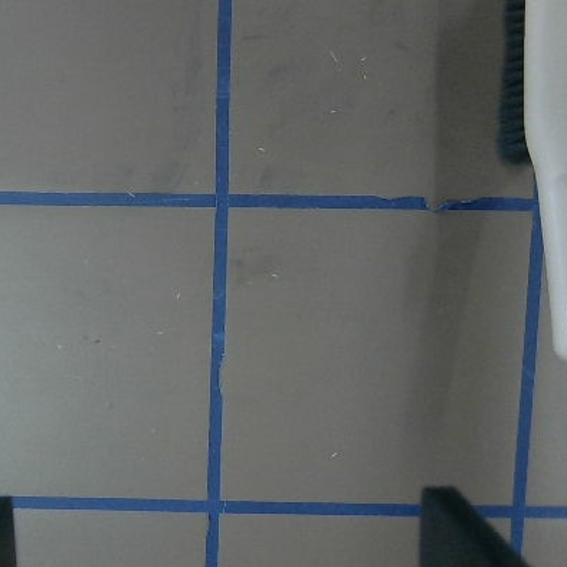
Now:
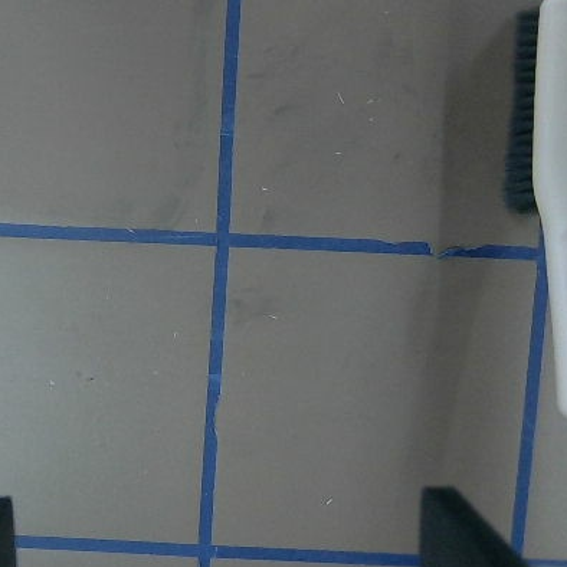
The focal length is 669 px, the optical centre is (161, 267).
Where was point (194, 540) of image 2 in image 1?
[204, 496]
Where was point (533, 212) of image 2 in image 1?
[526, 162]
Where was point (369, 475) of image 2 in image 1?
[372, 427]
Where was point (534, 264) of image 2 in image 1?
[530, 214]
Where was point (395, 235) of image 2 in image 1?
[391, 190]
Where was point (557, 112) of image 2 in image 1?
[547, 61]
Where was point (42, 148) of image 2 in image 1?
[42, 117]
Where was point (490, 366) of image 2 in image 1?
[488, 316]
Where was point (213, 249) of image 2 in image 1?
[213, 210]
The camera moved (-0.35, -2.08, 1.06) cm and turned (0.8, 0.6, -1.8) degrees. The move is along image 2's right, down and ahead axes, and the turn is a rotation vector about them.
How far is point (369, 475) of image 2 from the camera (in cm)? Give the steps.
Match in image 1: (372, 427)
Lens distortion: small
With the camera's turn undone = (372, 427) rotated by (-0.8, -0.6, 1.8) degrees = (360, 443)
Parallax in y = 443 - 475 = -32 px
Pixels from centre = 443 - 267 = 176 px
Depth = (focal length · move down - pixels from centre · move ahead) / parallax = (669 · (-2.08) - 176 · 1.06) / (-32) = (-1391.52 - 186.56) / (-32) = -1578.08 / (-32) = 49.3 cm
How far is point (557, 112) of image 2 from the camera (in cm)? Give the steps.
Match in image 1: (547, 61)
Lens distortion: small
With the camera's turn undone = (547, 61) rotated by (-0.8, -0.6, 1.8) degrees = (542, 84)
Parallax in y = 84 - 112 = -28 px
Pixels from centre = 84 - 267 = -183 px
Depth = (focal length · move down - pixels from centre · move ahead) / parallax = (669 · (-2.08) - (-183) · 1.06) / (-28) = (-1391.52 - (-193.98)) / (-28) = -1197.54 / (-28) = 42.8 cm
